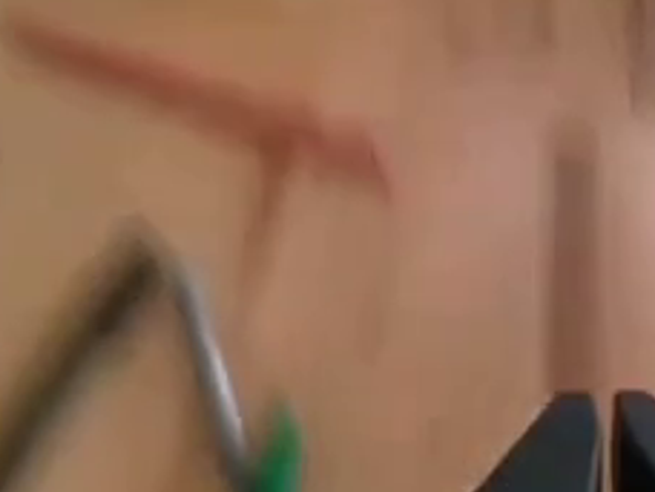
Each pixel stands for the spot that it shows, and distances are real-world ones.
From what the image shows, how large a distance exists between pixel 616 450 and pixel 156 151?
28.2 cm

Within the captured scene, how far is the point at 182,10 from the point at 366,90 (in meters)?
0.093

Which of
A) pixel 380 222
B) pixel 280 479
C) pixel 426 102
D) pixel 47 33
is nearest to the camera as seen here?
pixel 280 479

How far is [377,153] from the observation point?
1.135 feet

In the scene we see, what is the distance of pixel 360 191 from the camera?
13.06 inches

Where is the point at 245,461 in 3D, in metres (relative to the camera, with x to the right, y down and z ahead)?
(-0.021, 0.058, 0.260)

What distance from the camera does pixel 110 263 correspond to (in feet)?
1.033

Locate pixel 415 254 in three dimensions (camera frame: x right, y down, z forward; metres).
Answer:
(0.030, 0.003, 0.309)

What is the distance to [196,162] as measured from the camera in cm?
34.6

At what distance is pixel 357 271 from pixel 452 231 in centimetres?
3.6

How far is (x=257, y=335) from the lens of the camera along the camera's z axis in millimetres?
290

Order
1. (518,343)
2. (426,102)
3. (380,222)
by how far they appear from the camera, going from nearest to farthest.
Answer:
(518,343)
(380,222)
(426,102)

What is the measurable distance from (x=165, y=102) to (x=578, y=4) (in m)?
0.185

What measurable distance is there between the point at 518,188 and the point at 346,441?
118mm

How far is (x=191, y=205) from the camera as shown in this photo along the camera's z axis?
13.03 inches

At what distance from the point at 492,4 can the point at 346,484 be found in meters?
0.244

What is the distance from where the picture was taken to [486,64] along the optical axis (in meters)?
0.382

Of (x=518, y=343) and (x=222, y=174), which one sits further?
(x=222, y=174)

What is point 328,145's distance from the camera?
34.9 cm

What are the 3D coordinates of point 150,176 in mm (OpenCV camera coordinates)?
(-58, -23, 342)

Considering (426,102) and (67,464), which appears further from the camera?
(426,102)

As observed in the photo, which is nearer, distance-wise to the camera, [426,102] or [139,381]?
[139,381]

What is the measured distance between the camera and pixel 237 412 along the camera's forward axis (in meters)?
0.271
